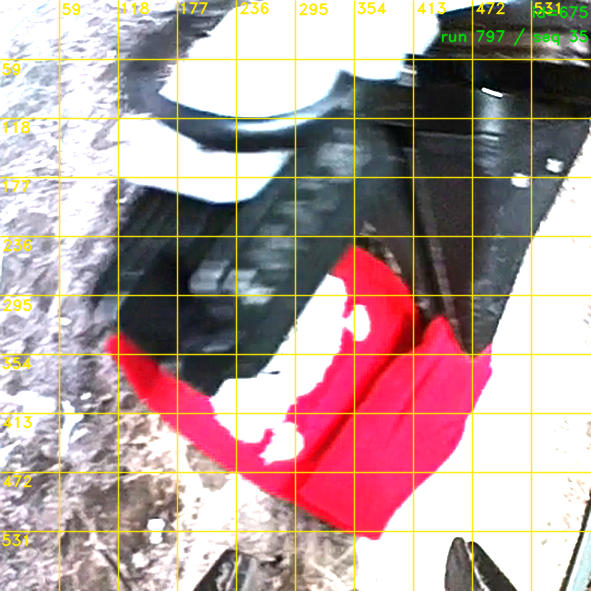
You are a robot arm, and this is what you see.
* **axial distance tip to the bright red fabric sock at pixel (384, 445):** 5.2 cm
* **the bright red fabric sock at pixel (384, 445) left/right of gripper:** Right
